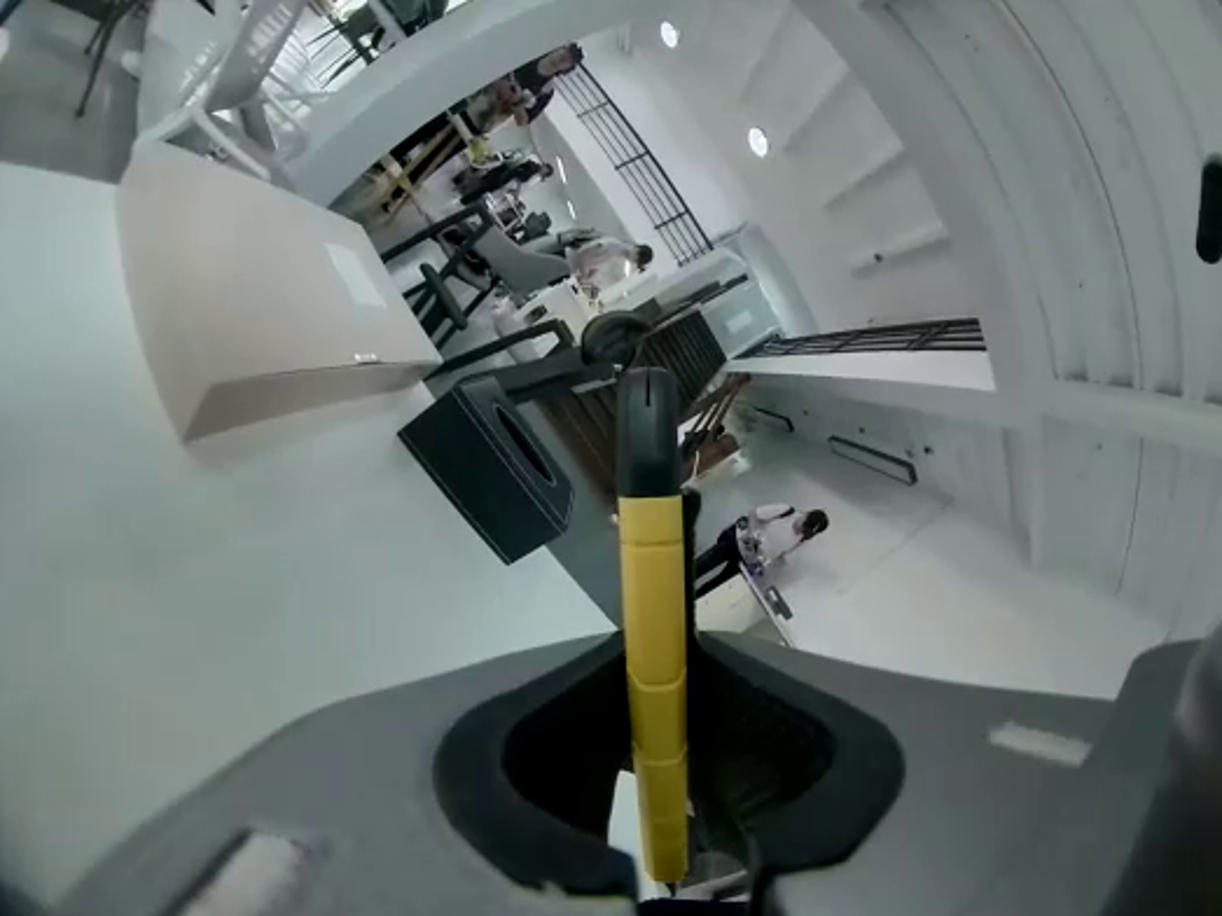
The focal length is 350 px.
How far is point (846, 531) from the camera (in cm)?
300.7
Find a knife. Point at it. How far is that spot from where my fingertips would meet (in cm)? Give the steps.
Where the fingertips would meet: pixel (674, 620), depth ≈ 11.0 cm
Knife: pixel (650, 646), depth ≈ 7.5 cm
Ahead = object depth - fingertip depth = 7.5 - 11.0 = -3.5 cm
Right of the fingertips ≈ -0.8 cm
Down from the fingertips ≈ -1.0 cm
Straight-line distance = √(ahead² + right² + down²) = √((-3.5)² + (-0.8)² + (-1.0)²) = 3.7 cm
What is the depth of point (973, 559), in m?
1.970
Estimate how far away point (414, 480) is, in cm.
32.9
